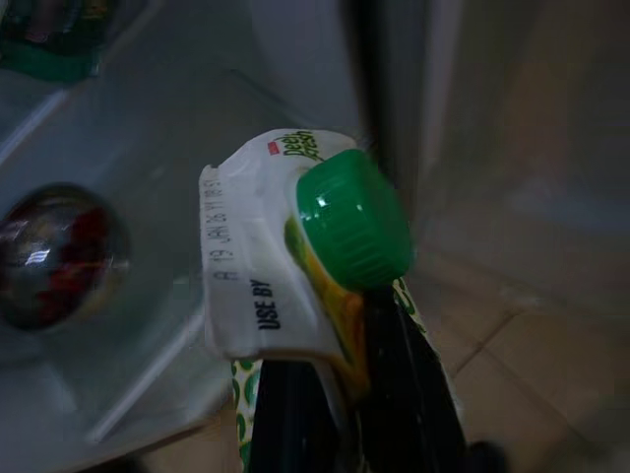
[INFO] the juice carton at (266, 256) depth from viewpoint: 6.8 centimetres
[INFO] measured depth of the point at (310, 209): 6.7 centimetres
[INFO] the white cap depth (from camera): not in frame
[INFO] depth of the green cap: 6.4 centimetres
